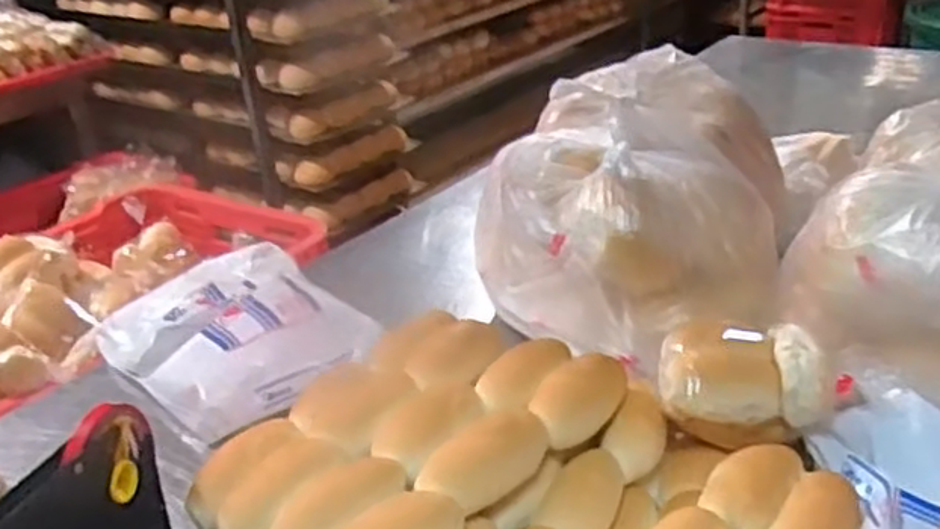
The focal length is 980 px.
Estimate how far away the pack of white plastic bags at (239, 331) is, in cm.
89.8
